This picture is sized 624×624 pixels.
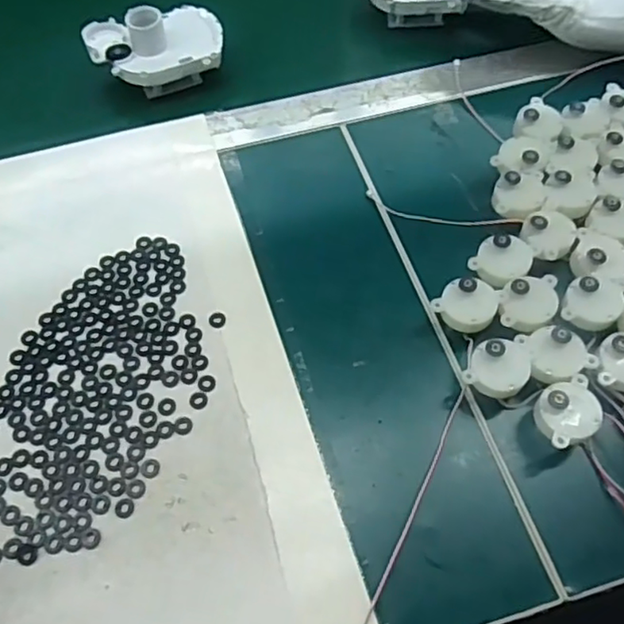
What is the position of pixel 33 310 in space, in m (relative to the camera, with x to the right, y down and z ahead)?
(-0.179, -0.001, 0.383)

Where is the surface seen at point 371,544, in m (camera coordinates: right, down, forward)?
(0.031, 0.122, 0.321)

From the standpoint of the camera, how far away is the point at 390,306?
0.398m

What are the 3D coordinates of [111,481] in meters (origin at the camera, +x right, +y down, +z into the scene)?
(-0.112, 0.095, 0.334)

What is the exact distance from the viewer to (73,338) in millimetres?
377

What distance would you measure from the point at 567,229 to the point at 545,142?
7.3cm

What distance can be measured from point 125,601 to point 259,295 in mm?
192

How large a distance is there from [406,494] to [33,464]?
0.210 meters

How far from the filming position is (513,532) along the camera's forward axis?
32.9 cm

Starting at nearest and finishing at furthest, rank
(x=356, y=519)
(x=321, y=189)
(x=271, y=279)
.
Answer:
(x=356, y=519) < (x=271, y=279) < (x=321, y=189)

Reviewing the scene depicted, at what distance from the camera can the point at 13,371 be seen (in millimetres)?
364

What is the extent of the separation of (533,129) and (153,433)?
328mm

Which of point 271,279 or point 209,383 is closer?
point 209,383

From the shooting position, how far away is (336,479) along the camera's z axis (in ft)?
1.110

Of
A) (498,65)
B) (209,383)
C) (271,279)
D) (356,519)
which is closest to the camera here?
(356,519)

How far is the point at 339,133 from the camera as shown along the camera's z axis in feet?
1.541

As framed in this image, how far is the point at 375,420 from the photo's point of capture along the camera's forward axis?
358 millimetres

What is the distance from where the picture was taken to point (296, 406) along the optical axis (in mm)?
359

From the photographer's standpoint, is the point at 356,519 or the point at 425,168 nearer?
the point at 356,519

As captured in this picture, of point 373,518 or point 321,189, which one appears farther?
point 321,189

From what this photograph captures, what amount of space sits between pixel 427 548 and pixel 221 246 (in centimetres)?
22.8

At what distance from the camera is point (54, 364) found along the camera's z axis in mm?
368
